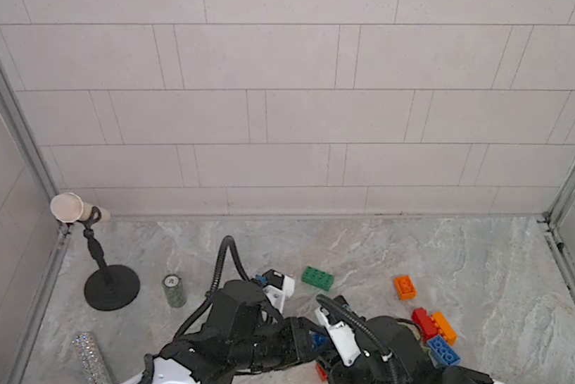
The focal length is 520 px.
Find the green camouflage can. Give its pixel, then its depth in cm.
(173, 283), 100.7 cm
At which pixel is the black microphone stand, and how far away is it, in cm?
(112, 287), 106.6 cm
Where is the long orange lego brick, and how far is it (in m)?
(445, 326), 1.004 m
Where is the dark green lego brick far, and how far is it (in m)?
(317, 277), 1.087 m
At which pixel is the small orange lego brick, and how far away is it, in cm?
(406, 291), 106.4 cm
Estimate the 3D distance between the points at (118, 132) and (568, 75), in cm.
88.3
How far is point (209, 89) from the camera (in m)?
1.002
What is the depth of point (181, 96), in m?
1.007
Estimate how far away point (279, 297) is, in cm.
77.1
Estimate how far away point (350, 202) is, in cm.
122.2
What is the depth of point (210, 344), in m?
0.663
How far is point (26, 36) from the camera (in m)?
0.911
